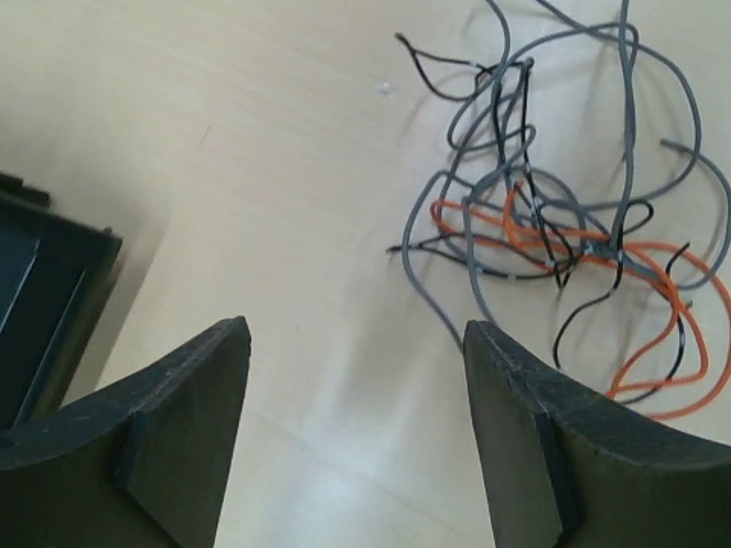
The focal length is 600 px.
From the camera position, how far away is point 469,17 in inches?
9.00

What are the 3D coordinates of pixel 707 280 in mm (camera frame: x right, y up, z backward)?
(123, -2, -210)

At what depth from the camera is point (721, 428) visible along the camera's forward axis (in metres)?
0.21

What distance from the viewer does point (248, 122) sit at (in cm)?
24.4

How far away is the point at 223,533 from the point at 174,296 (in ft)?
0.32

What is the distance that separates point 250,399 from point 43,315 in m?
0.08

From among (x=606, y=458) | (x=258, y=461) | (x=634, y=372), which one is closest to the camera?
(x=606, y=458)

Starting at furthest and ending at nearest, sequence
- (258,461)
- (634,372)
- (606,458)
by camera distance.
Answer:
(258,461) > (634,372) > (606,458)

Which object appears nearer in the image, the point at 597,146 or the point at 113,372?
the point at 597,146

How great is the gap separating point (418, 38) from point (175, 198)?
0.12 meters

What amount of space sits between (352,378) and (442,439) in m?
0.04

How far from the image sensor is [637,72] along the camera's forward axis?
21.7cm

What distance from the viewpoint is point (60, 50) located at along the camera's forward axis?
0.26 m

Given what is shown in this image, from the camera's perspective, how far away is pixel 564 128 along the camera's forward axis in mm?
221

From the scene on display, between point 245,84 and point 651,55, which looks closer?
point 651,55

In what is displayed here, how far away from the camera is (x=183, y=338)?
0.25m

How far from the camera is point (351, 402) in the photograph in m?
0.23

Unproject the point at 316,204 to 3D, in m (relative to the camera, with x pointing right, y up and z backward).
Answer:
(-0.020, 0.028, -0.238)

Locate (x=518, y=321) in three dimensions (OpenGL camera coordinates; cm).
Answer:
(5.7, -1.8, -22.2)

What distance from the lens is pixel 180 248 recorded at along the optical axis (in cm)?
24.8

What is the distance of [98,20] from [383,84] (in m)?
0.13

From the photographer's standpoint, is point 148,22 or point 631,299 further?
point 148,22

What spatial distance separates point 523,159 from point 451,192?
3.0 centimetres
